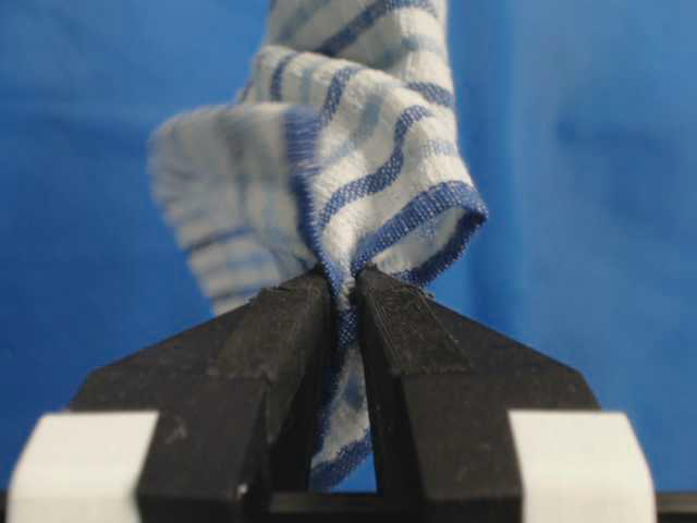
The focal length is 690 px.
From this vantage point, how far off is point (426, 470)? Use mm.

about 71 mm

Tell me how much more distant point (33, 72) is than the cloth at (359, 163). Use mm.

about 237 mm

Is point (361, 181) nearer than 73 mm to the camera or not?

no

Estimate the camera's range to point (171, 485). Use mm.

about 68 mm

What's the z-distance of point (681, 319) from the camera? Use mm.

about 363 mm

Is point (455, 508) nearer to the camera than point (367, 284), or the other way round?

point (455, 508)

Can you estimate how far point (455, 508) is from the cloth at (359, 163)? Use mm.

about 99 mm

